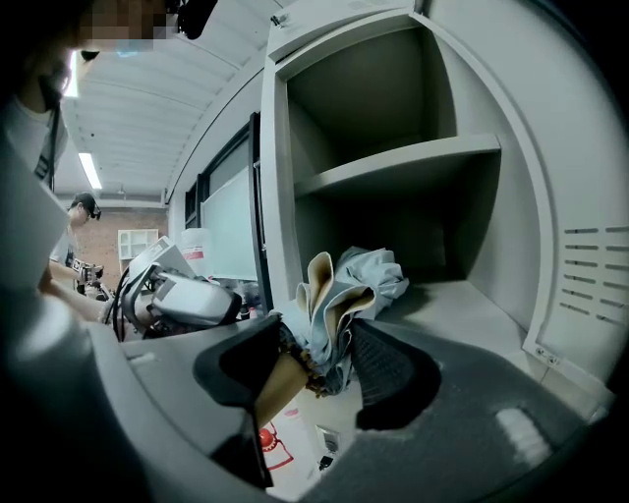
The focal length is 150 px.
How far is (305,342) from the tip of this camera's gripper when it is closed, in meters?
0.02

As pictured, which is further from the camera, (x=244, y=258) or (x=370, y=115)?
(x=244, y=258)

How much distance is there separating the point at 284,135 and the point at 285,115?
0.137 feet

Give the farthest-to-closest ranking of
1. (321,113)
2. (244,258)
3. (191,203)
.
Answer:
(191,203) > (244,258) > (321,113)

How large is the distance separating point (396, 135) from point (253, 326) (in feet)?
1.99

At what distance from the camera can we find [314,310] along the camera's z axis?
9.4 cm

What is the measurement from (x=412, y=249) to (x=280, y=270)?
43.5cm

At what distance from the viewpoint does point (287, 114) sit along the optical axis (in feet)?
0.58

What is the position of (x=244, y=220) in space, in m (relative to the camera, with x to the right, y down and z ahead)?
(-0.743, -0.274, 1.465)

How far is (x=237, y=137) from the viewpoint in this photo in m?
1.52

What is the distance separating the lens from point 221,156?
1.82 meters

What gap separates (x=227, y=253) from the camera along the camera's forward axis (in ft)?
5.66

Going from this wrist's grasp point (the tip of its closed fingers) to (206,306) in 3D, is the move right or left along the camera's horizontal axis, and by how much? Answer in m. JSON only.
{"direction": "left", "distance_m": 0.057}

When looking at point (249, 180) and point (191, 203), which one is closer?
point (249, 180)

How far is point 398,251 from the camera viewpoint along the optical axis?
0.45 meters

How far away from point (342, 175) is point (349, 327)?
17.1 cm

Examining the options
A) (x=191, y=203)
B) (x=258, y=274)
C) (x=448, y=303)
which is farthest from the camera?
(x=191, y=203)

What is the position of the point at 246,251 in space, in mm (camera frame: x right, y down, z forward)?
(-721, 48, 1477)

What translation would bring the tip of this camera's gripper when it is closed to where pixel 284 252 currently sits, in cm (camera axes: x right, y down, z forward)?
(-2.7, -4.6, 5.7)

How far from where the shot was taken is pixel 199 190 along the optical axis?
2.15 meters

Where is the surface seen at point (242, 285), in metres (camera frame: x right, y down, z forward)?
(-0.869, 0.468, 1.643)

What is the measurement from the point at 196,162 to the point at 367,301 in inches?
119.61

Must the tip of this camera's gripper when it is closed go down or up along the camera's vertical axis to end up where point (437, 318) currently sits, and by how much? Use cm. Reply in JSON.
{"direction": "down", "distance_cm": 4.2}

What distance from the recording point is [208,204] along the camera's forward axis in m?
2.03

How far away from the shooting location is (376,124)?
1.125ft

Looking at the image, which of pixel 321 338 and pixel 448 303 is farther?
pixel 448 303

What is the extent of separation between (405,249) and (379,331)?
0.45m
